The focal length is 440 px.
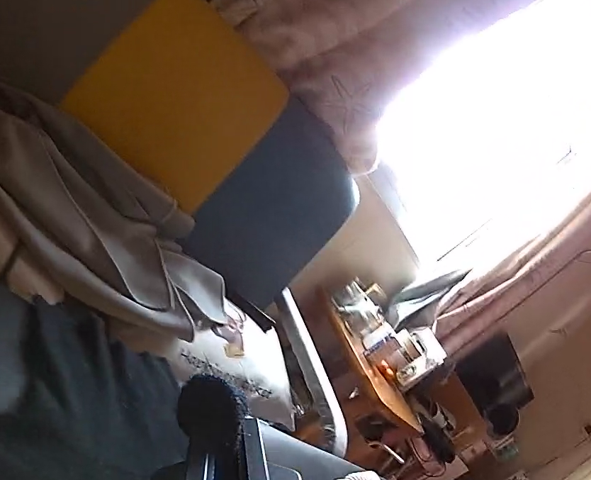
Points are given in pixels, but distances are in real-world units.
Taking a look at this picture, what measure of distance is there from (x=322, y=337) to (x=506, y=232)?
92.5cm

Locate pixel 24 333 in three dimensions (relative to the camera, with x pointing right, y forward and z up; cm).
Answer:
(-22.9, 31.5, -7.4)

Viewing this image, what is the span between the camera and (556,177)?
170.3 centimetres

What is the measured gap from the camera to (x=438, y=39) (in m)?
0.970

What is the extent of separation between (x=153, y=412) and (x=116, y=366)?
5.9cm

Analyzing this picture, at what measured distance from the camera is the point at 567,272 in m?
2.173

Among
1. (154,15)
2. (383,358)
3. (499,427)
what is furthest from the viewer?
(499,427)

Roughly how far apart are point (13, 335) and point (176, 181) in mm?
617

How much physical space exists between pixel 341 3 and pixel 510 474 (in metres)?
2.929

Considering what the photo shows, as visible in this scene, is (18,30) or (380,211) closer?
(18,30)

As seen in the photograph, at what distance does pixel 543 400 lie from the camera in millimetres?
2568

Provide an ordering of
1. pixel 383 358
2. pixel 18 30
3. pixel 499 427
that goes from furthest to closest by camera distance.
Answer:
pixel 499 427
pixel 383 358
pixel 18 30

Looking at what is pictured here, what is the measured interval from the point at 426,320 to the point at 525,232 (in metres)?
0.577

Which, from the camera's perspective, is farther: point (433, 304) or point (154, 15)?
point (433, 304)

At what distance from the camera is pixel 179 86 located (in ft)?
2.693

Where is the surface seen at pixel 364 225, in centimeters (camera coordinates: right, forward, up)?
(24.6, 155.2, 5.4)

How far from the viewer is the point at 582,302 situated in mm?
2565

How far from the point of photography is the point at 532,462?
241.8 centimetres

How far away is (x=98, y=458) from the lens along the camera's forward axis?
0.946ft

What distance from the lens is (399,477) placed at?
1.902m

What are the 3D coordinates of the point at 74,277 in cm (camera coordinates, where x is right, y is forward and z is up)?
(-32.2, 58.3, -4.8)

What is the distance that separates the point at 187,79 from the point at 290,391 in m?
0.741

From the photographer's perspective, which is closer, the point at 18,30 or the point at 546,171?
the point at 18,30
